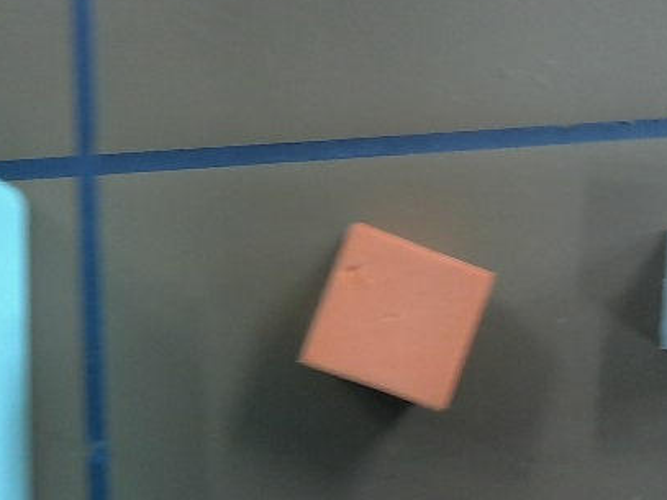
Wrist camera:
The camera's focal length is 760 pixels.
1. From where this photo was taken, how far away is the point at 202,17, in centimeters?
37 cm.
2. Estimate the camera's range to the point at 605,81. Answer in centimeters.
38 cm.
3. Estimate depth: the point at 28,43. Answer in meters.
0.37 m.
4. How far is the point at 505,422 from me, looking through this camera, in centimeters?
37 cm.
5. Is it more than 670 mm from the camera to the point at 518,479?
No.
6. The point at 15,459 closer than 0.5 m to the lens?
Yes.
